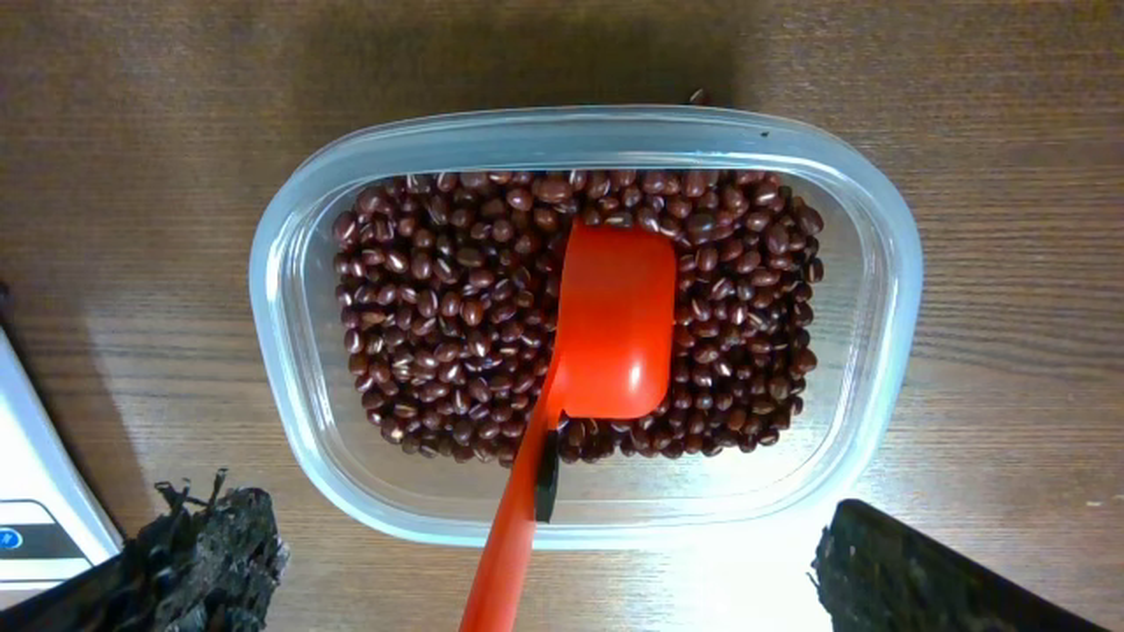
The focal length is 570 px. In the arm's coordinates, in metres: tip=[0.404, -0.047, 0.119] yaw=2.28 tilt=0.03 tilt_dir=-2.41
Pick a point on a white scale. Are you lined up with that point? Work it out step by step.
White scale: at (60, 538)
Where the gripper would land: (557, 373)
Error right in the picture ≈ -0.217 m
Error up in the picture ≈ -0.117 m
Picture right, in the arm's axes = (cos(yaw), sin(yaw)) = (cos(2.28), sin(2.28)) = (-0.651, 0.759)
Picture up, in the arm's axes = (-sin(yaw), cos(yaw)) = (-0.759, -0.651)
Move = error right * picture right + error up * picture up = -0.217 * (-0.651, 0.759) + (-0.117) * (-0.759, -0.651) = (0.230, -0.089) m
Target = tip + move = (0.404, -0.047) + (0.230, -0.089) = (0.634, -0.136) m
Length of the move = sqrt(0.230^2 + (-0.089)^2) = 0.247 m
Lined up (within 0.02 m)? 0.247 >= 0.02, so no
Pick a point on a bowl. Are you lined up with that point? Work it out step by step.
Bowl: at (638, 502)
Where the gripper would land: (557, 373)
Error right in the picture ≈ 0.024 m
Error up in the picture ≈ -0.050 m
Picture right, in the arm's axes = (cos(yaw), sin(yaw)) = (cos(2.28), sin(2.28)) = (-0.651, 0.759)
Picture up, in the arm's axes = (-sin(yaw), cos(yaw)) = (-0.759, -0.651)
Move = error right * picture right + error up * picture up = 0.024 * (-0.651, 0.759) + (-0.050) * (-0.759, -0.651) = (0.022, 0.051) m
Target = tip + move = (0.404, -0.047) + (0.022, 0.051) = (0.426, 0.004) m
Length of the move = sqrt(0.022^2 + 0.051^2) = 0.056 m
Lined up (within 0.02 m)? 0.056 >= 0.02, so no
